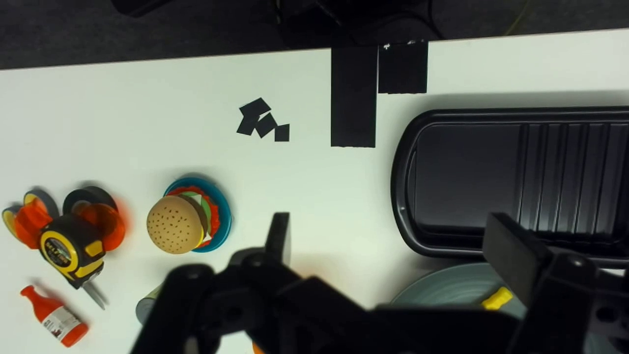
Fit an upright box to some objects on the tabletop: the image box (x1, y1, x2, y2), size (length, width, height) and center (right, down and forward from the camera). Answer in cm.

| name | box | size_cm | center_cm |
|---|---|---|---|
| black tape piece | [62, 186, 117, 214] | [7.1, 3.2, 1.9] | [-30.3, 2.9, 48.7] |

